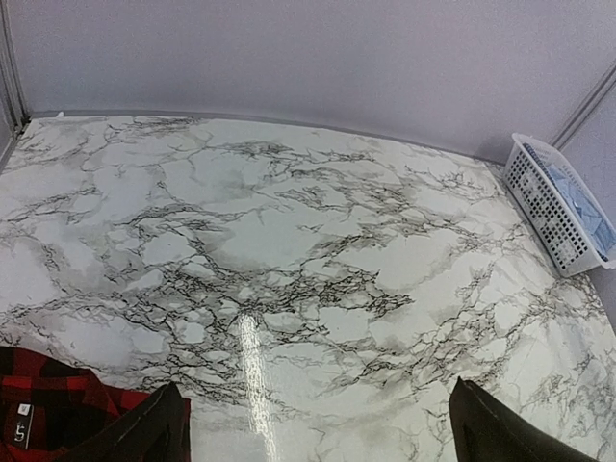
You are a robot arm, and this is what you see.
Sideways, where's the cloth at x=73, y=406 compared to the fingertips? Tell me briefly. 18.0cm left to line up with the cloth at x=73, y=406.
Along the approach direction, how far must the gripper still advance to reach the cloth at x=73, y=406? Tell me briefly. 4.2cm ahead.
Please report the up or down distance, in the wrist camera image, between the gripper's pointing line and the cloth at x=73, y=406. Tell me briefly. The cloth at x=73, y=406 is 9.9cm down.
